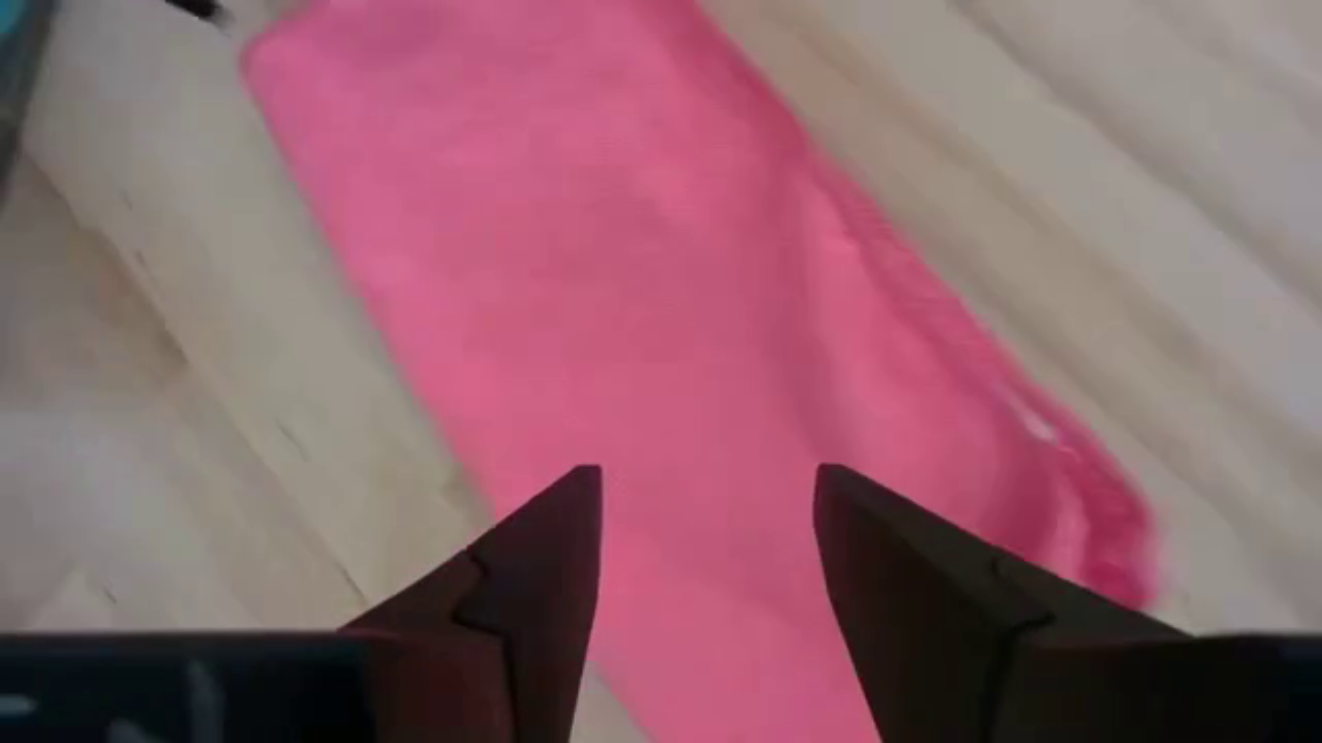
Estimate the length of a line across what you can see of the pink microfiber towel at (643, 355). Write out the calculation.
Actual span: about 14.3 cm
Edge pixels: (472, 469), (870, 206)
Apparent span = sqrt((870 - 472)^2 + (469 - 206)^2) = 477 px
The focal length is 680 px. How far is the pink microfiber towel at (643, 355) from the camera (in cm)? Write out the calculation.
Depth = focal length * actual span / apparent span = 680 * 14.3 / 477 = 20.4 cm
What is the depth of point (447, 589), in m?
0.065
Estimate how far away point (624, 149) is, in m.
0.206
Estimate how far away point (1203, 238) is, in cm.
16.6
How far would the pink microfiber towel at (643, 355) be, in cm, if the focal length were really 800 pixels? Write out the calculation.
Depth = focal length * actual span / apparent span = 800 * 14.3 / 477 = 24.0 cm
